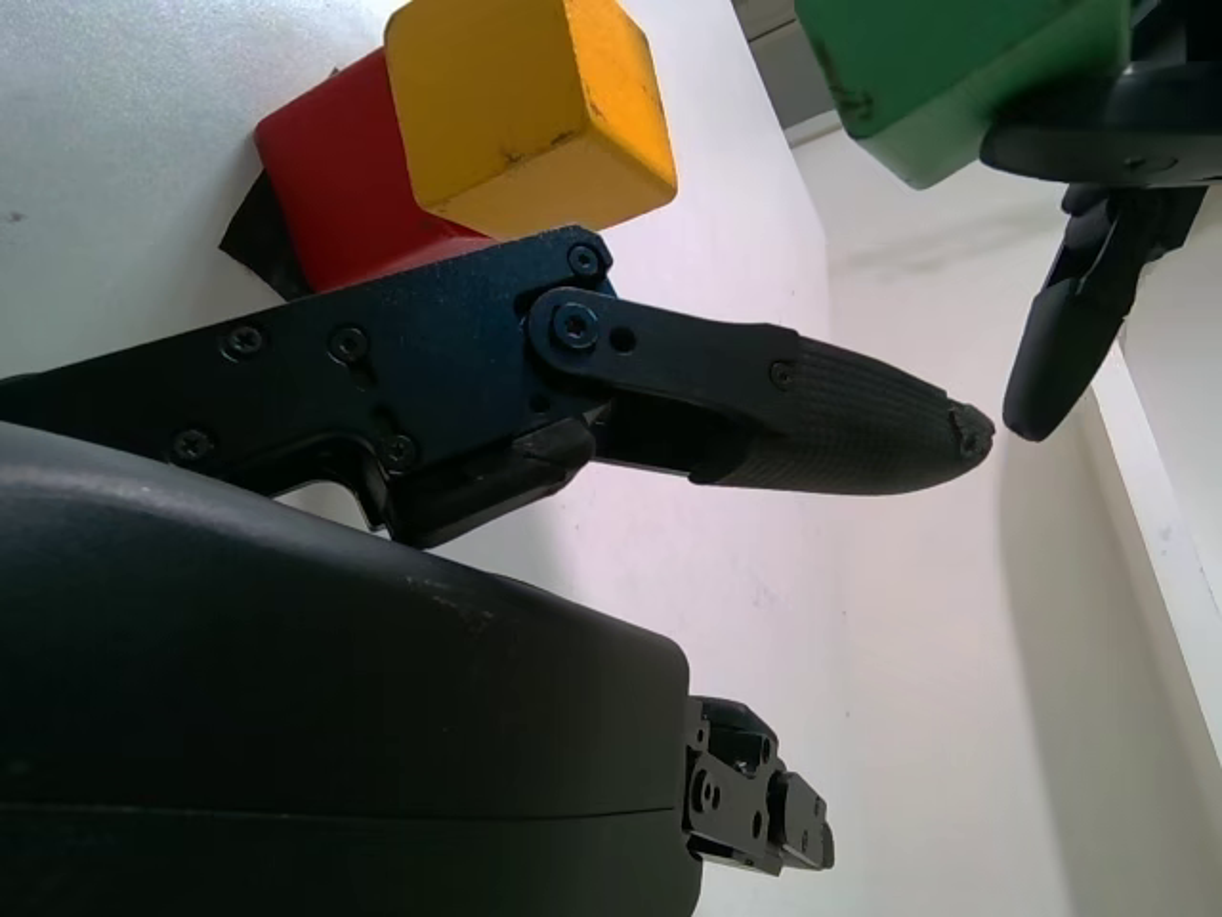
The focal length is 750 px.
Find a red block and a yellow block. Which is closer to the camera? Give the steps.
Red block: pixel (333, 144), depth ≈ 18.4 cm
Yellow block: pixel (527, 104), depth ≈ 15.6 cm
Depths: 15.6 < 18.4
Closer to the camera: yellow block
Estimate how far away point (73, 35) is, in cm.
15.7
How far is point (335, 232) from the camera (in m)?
0.191
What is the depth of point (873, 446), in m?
0.099
